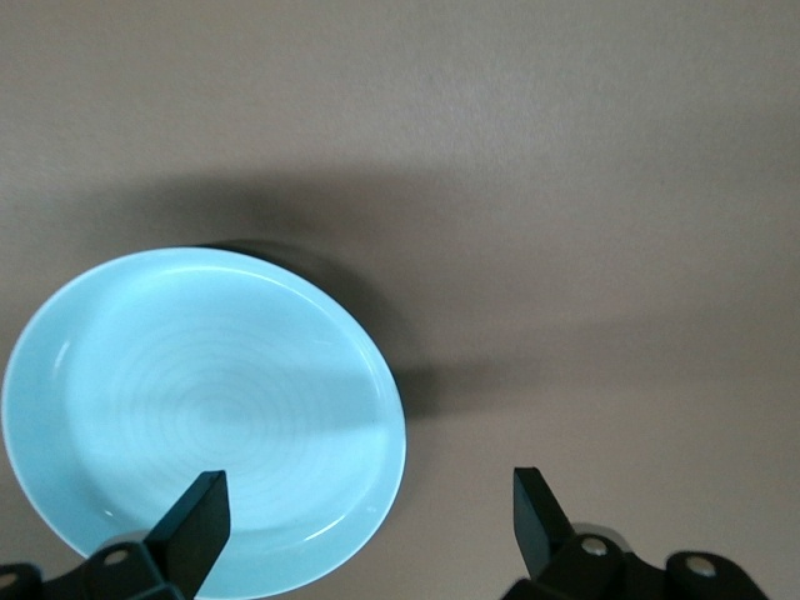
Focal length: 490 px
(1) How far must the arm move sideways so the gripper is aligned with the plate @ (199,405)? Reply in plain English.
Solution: 9.2 centimeters left, roughly.
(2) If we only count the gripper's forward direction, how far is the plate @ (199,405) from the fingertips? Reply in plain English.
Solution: 8.2 centimeters or so.
